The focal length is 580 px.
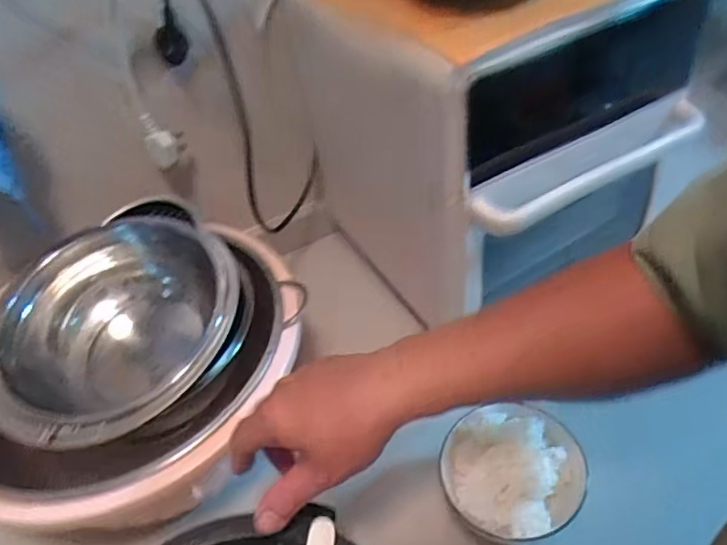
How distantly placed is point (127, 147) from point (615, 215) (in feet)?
1.79

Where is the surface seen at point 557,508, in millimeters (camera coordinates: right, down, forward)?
(174, 212, 508)

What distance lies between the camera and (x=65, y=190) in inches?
25.81

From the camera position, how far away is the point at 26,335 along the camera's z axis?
0.53 meters

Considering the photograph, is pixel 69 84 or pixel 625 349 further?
pixel 69 84

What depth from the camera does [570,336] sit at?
0.37 meters

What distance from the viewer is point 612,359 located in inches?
14.44

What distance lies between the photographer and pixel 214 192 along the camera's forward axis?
0.70 meters

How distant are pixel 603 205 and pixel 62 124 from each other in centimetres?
58.0

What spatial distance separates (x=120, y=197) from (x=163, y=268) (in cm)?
12.8

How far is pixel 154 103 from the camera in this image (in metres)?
0.61

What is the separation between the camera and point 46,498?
458 millimetres

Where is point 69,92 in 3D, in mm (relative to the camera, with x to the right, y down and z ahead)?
(-284, -175, 585)

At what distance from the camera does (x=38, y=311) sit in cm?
54.0

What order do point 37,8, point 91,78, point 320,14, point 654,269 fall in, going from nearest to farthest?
point 654,269 < point 37,8 < point 91,78 < point 320,14

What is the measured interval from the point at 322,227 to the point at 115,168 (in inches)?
11.71

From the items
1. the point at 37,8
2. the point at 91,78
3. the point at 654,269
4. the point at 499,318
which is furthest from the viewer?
the point at 91,78

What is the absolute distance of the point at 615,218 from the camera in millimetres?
652

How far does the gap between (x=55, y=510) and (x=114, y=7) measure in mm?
419

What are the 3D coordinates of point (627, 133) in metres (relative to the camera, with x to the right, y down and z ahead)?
(0.245, -0.129, 0.523)

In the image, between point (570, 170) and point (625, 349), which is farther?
point (570, 170)

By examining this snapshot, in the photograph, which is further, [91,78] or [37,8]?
[91,78]

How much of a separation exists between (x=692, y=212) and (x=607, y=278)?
6.5 centimetres
